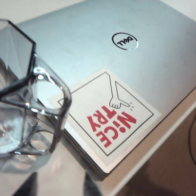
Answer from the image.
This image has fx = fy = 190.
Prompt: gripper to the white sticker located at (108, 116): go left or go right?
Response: Right

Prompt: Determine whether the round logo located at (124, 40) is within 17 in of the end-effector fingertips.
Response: Yes

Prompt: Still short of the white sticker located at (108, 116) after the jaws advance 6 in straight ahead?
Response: No

